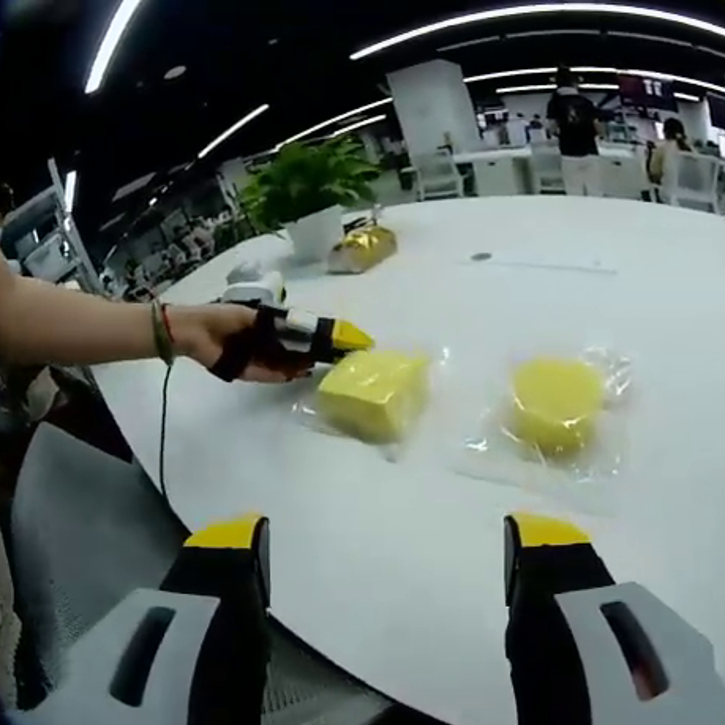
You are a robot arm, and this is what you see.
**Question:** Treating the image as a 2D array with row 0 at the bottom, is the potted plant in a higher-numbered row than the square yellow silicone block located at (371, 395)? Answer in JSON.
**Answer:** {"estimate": "yes"}

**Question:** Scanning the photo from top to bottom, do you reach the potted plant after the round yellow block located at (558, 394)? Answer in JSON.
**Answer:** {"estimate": "no"}

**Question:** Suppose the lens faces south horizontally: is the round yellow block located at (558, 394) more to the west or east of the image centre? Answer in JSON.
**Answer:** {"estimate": "west"}

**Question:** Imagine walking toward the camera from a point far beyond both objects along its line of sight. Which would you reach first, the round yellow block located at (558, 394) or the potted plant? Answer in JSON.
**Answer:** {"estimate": "the potted plant"}

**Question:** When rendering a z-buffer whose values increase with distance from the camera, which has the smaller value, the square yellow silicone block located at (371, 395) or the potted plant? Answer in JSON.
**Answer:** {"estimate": "the square yellow silicone block"}

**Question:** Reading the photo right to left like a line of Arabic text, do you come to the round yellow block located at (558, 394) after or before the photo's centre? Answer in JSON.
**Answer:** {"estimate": "before"}

